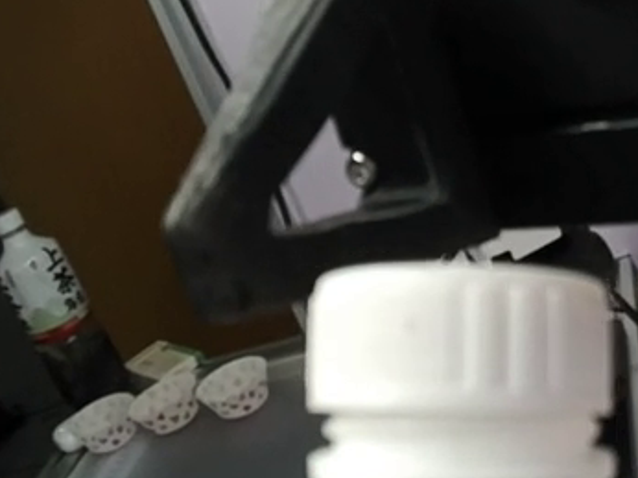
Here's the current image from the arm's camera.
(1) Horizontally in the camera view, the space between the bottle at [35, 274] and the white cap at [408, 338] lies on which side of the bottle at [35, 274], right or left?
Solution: Right
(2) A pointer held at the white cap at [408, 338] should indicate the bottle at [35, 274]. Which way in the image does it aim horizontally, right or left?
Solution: Left
